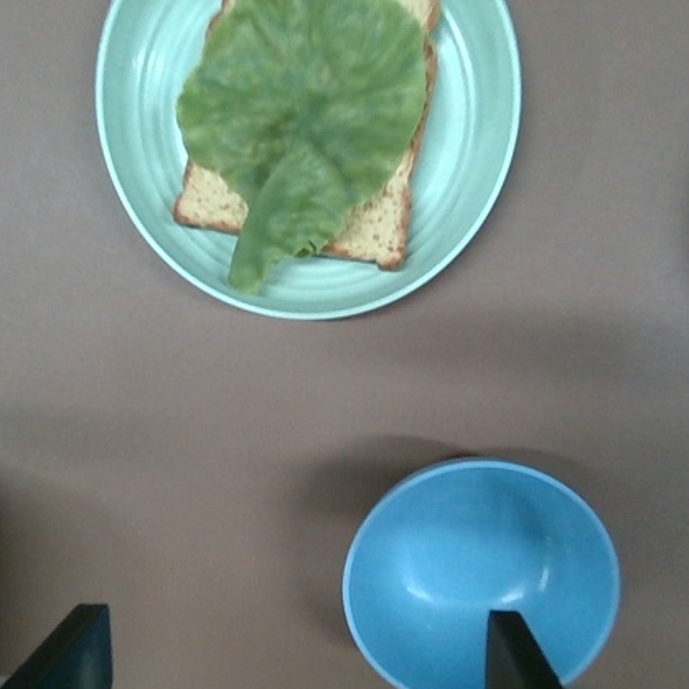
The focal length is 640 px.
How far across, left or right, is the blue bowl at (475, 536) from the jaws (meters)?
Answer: right 0.086
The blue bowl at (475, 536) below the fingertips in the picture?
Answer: no
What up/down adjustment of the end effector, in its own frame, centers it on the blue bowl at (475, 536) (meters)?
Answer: down 0.030
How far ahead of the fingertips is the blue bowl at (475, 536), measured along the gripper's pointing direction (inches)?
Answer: 7.6
